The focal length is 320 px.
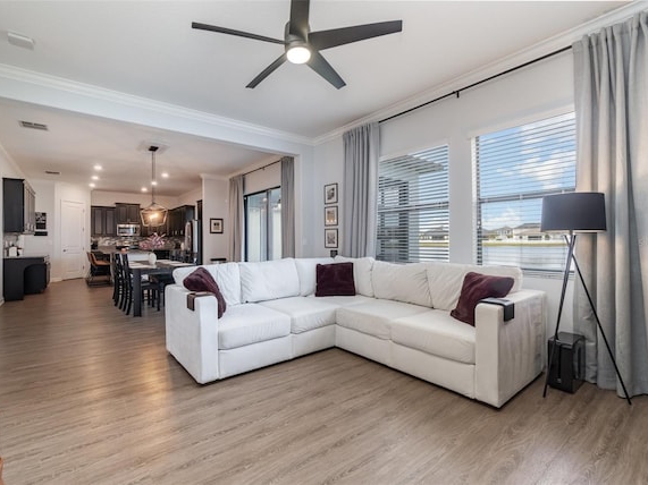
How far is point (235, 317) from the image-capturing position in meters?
2.98

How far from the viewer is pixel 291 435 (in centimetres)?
198

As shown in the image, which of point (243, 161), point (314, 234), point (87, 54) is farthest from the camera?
point (243, 161)

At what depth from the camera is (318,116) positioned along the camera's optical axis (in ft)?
15.4

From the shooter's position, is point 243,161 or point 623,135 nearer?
point 623,135

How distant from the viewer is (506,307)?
2.33 meters

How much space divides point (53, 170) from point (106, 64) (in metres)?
6.19

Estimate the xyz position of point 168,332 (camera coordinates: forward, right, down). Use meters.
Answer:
(3.37, -1.64, 0.95)

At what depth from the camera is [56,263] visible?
30.1 ft

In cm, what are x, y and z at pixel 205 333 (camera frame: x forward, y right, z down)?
(264, -97, 75)

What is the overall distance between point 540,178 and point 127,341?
477cm

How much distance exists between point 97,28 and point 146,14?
537 millimetres

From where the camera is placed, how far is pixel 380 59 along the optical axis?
10.5ft

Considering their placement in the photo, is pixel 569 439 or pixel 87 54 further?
pixel 87 54

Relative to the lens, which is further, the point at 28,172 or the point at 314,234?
the point at 28,172

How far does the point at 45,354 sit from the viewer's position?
3297 mm

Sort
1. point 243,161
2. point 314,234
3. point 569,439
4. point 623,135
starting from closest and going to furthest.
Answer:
point 569,439, point 623,135, point 314,234, point 243,161

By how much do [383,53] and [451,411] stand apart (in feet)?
10.2

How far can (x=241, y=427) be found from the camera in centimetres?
206

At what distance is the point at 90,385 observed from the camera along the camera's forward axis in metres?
2.61

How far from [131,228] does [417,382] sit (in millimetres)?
11204

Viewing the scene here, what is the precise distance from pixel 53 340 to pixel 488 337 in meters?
4.61

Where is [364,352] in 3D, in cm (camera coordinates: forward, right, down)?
(321, 40, 109)
